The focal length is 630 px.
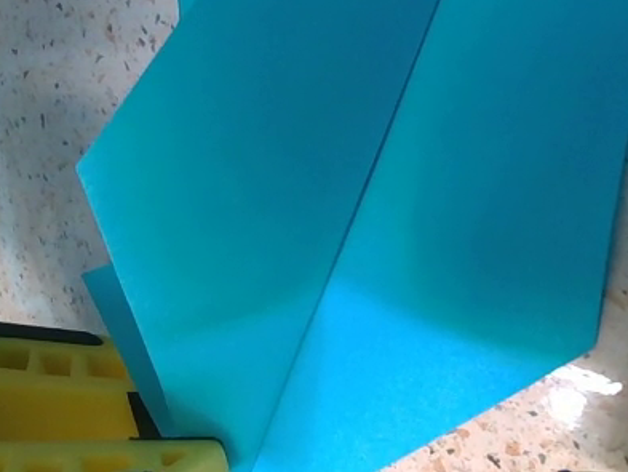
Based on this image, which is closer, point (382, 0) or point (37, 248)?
point (382, 0)

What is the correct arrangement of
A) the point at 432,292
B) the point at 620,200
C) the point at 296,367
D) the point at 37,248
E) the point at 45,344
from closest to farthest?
1. the point at 620,200
2. the point at 432,292
3. the point at 296,367
4. the point at 45,344
5. the point at 37,248

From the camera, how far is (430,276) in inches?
4.27

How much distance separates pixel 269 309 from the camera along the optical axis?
0.128m

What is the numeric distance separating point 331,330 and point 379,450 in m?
0.028

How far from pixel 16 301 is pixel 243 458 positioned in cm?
13.4

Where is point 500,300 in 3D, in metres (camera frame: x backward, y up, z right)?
(-0.102, -0.011, 0.031)

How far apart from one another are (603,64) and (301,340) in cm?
7.6

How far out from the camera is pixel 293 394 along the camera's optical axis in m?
0.135

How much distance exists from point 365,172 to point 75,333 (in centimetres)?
10.1

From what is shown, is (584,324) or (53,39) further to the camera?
(53,39)

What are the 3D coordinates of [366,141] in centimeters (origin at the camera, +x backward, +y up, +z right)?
(-10.8, 1.6, 0.9)

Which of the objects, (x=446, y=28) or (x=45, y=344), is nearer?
(x=446, y=28)

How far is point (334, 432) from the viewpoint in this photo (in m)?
0.133

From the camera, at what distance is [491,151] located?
97mm

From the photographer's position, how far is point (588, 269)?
0.303ft

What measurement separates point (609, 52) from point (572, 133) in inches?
0.47

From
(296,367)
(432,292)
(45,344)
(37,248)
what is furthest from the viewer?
(37,248)

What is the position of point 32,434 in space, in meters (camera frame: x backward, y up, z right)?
(-0.150, -0.048, -0.067)

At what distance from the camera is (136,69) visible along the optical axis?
15.6 centimetres

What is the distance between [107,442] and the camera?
0.446ft

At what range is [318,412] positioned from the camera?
0.437ft
